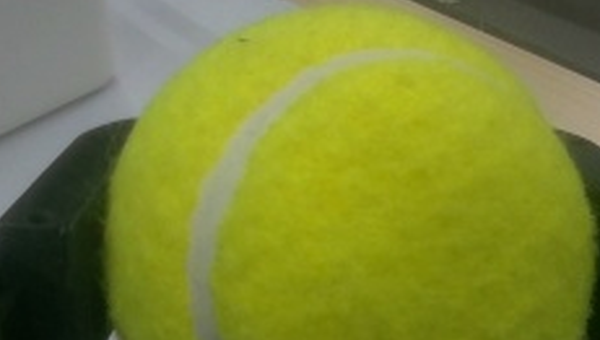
From the viewpoint of this photo, the ball at (349,221) is 0.057 meters away.
Seen from the camera, the spot at pixel (570,84) lies at a depth of 0.384 meters.
The estimated depth of the spot at pixel (580,71) from the camera is 1.508 meters.
From the viewpoint of this photo, the spot at pixel (102,315) is 0.076 meters away.
Relative to the camera, the spot at pixel (94,307) sits at a depth of 0.074 meters.
The camera sees the spot at pixel (89,66) at a depth of 0.304 meters.
From where the picture was taken, the spot at pixel (570,16) is about 1.715 meters away.
